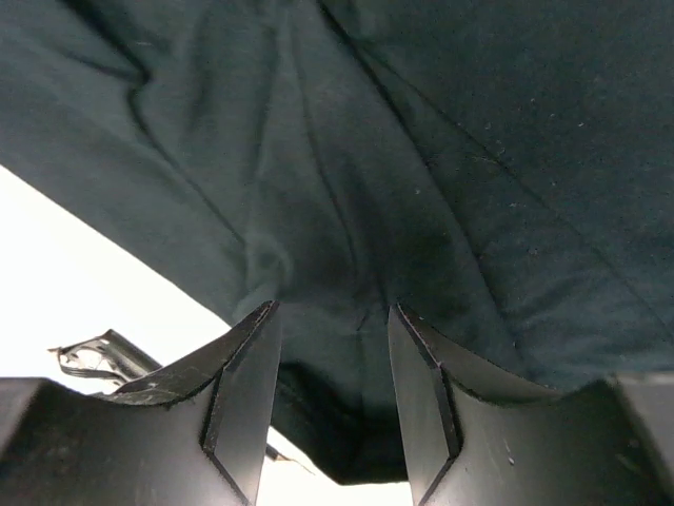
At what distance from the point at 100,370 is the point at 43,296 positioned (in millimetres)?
75

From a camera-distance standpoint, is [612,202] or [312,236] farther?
[312,236]

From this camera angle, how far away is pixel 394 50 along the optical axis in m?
0.107

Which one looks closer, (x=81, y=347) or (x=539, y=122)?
(x=539, y=122)

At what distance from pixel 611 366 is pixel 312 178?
13.7cm

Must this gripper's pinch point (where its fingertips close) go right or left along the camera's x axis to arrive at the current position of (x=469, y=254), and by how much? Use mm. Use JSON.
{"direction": "right", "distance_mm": 44}

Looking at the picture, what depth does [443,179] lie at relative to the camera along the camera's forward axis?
125 millimetres

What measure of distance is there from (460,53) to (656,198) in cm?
6.7

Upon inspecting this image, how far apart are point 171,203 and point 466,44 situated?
0.401ft

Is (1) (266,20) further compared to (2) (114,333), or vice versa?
(2) (114,333)

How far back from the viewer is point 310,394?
21.8cm

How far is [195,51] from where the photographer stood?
118 millimetres

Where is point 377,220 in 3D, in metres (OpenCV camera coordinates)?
(0.015, -0.010, 0.139)

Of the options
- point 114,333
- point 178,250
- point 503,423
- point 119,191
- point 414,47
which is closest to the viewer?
point 503,423

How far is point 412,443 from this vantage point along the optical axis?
0.345ft

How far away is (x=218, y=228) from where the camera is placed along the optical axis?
0.563 ft

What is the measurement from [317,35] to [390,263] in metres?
0.079

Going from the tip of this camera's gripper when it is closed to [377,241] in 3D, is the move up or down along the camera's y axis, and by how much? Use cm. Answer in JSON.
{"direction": "up", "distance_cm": 2.4}

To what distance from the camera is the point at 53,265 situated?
0.790ft

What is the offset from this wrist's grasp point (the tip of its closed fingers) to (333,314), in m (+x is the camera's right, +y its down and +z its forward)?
(0.000, 0.005, 0.020)

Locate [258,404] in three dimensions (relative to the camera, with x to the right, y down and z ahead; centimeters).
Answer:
(-2.0, 4.1, 11.1)

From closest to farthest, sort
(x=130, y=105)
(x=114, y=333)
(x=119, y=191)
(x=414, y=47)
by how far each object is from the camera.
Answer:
1. (x=414, y=47)
2. (x=130, y=105)
3. (x=119, y=191)
4. (x=114, y=333)

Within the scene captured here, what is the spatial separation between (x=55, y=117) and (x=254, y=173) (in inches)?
3.06

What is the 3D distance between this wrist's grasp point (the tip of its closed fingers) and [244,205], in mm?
52

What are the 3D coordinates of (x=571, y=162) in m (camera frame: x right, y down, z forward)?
(0.065, -0.024, 0.112)

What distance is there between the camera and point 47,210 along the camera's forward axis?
0.205 metres

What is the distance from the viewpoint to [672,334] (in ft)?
0.469
